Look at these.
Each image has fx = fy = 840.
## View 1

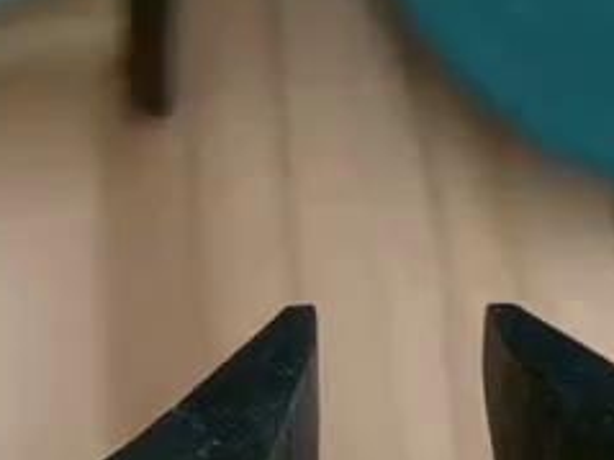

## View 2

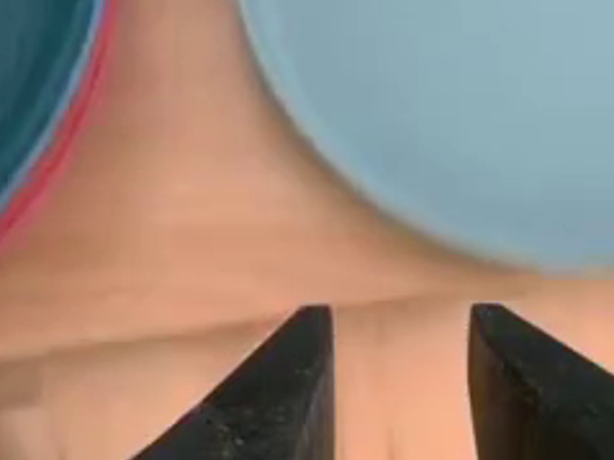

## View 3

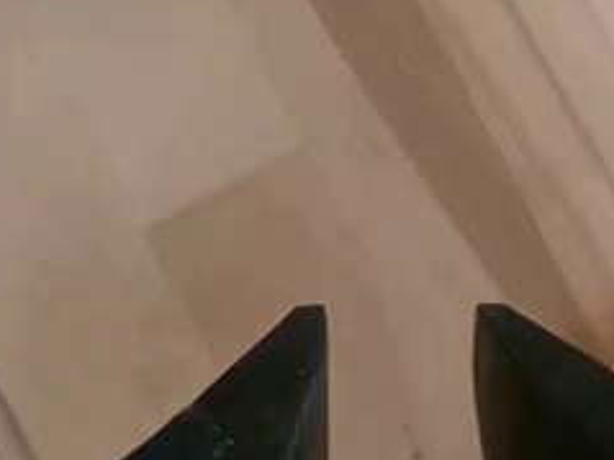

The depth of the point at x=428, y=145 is 8.5 in.
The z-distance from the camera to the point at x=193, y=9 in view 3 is 8.3 in.
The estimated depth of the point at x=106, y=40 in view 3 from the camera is 8.1 in.
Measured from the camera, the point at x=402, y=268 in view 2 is 9.1 in away.
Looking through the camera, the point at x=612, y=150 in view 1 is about 9.3 in away.
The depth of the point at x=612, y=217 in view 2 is 9.0 in.
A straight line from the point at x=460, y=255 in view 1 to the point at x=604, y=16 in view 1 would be 3.7 in long.
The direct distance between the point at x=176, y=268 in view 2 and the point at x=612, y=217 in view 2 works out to 4.7 in.
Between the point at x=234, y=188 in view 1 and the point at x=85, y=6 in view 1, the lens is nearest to the point at x=85, y=6 in view 1.
